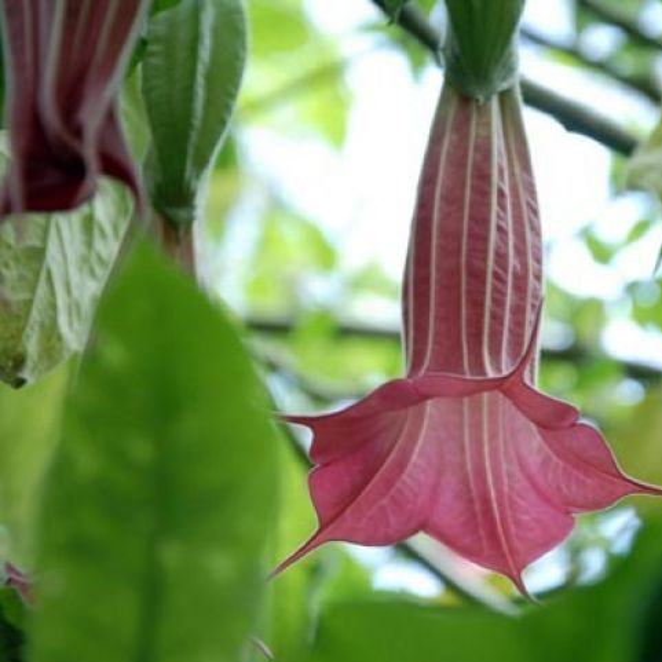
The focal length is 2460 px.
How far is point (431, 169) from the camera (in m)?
0.978
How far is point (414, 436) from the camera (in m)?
0.963
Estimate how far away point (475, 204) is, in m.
0.974
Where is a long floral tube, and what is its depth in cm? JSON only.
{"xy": [465, 376], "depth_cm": 94.4}
